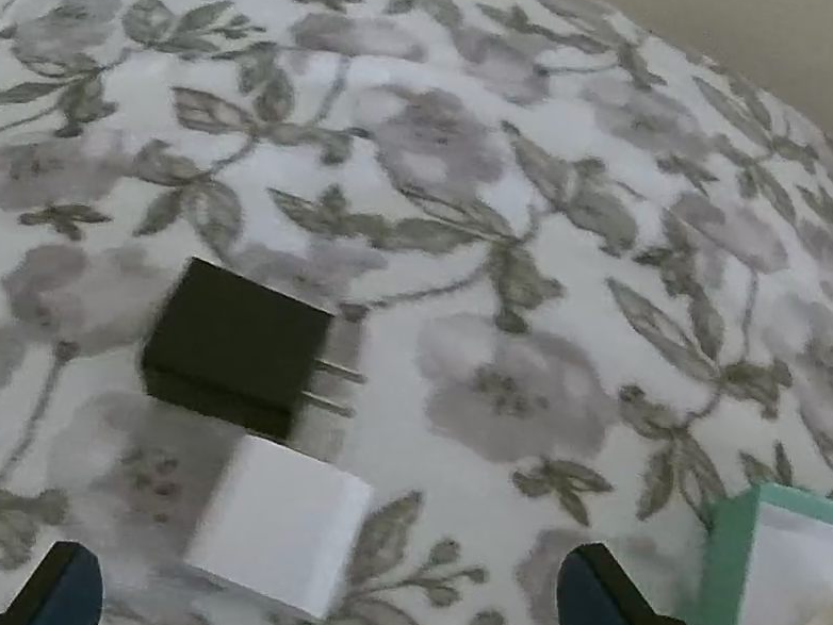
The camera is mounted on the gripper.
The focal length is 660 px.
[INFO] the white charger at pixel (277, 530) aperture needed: 4.1 cm.
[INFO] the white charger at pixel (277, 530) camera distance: 17.5 cm.
